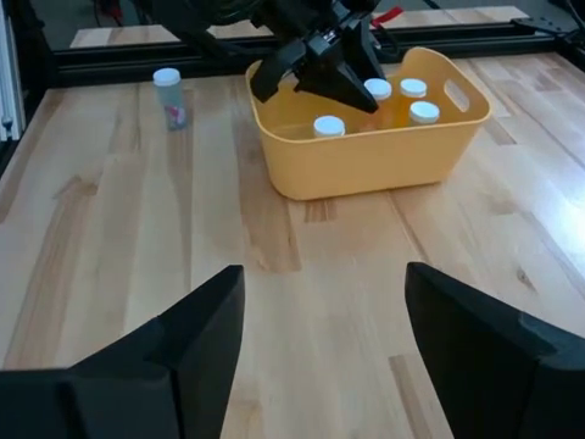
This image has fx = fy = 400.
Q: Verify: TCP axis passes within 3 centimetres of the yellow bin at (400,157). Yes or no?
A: no
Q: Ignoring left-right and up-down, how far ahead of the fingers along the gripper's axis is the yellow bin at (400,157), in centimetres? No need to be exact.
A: 23 centimetres
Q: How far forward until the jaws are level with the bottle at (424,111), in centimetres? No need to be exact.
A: 27 centimetres
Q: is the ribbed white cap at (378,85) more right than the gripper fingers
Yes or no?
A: yes
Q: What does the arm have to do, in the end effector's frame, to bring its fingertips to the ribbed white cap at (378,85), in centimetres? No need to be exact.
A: right by 7 centimetres, up by 4 centimetres and forward by 30 centimetres
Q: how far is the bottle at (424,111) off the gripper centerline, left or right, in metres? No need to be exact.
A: right by 0.10 metres
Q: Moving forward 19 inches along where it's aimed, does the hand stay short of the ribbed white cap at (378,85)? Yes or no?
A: no
